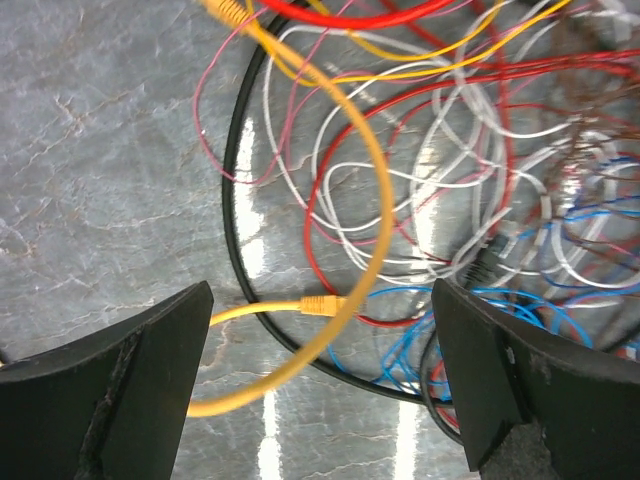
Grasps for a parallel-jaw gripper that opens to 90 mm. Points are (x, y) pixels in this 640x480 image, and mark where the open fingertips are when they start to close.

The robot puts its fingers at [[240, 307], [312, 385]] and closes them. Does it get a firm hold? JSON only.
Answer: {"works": true}

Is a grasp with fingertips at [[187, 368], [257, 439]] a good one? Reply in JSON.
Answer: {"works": false, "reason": "off_balance"}

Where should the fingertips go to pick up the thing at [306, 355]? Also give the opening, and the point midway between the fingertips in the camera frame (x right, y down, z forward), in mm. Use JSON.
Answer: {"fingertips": [[246, 288], [376, 355]], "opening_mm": 65, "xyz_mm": [-5, 35, 168]}

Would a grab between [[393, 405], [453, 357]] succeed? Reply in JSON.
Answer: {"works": true}

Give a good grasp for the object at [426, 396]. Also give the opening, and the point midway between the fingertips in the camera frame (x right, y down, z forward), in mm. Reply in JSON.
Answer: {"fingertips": [[404, 394], [453, 382]], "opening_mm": 36, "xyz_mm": [73, 105, 278]}

